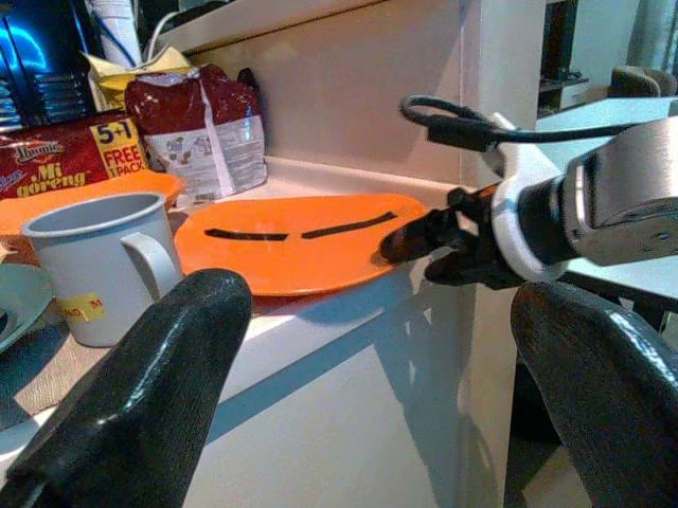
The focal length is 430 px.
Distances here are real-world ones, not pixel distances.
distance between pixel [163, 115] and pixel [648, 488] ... 57.1 centimetres
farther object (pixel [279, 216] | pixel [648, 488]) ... pixel [279, 216]
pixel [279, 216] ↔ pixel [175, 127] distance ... 21.0 centimetres
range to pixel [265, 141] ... 63.9 centimetres
